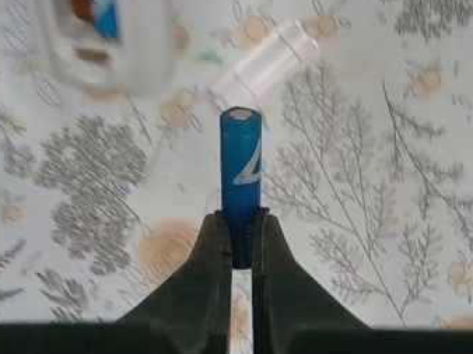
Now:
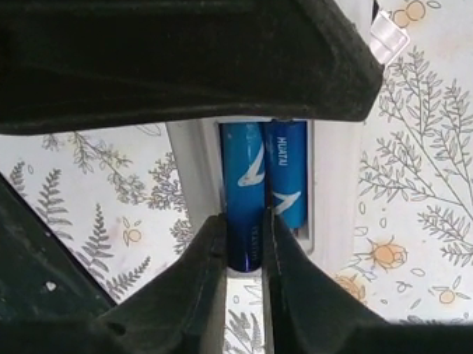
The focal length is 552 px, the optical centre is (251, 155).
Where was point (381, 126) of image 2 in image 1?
[282, 135]
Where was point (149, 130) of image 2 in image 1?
[48, 98]
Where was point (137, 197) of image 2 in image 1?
[24, 171]
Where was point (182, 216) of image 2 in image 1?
[67, 198]
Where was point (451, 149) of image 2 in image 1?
[350, 170]
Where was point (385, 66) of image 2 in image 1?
[292, 74]
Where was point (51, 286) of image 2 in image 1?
out of view
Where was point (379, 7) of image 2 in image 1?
[293, 16]
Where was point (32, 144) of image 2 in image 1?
out of view
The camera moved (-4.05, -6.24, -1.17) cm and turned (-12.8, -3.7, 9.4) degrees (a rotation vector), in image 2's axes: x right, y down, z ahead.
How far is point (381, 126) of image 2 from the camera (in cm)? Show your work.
In image 1: (282, 135)
Lens distortion: small
Corrected for the turn = (282, 135) rotated by (12.8, 3.7, -9.4) degrees = (305, 0)
Disparity in y = 0 - 126 = -126 px
Pixels from centre = 0 - 155 = -155 px
Depth = (focal length · move down - pixels from centre · move ahead) / disparity = (552 · (-6.24) - (-155) · (-1.17)) / (-126) = (-3444.48 - 181.35) / (-126) = -3625.83 / (-126) = 28.8 cm
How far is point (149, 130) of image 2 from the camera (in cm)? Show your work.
In image 1: (48, 98)
Lens distortion: small
Corrected for the turn = (48, 98) rotated by (12.8, 3.7, -9.4) degrees = (63, 4)
Disparity in y = 4 - 130 = -126 px
Pixels from centre = 4 - 155 = -151 px
Depth = (focal length · move down - pixels from centre · move ahead) / disparity = (552 · (-6.24) - (-151) · (-1.17)) / (-126) = (-3444.48 - 176.67) / (-126) = -3621.15 / (-126) = 28.7 cm
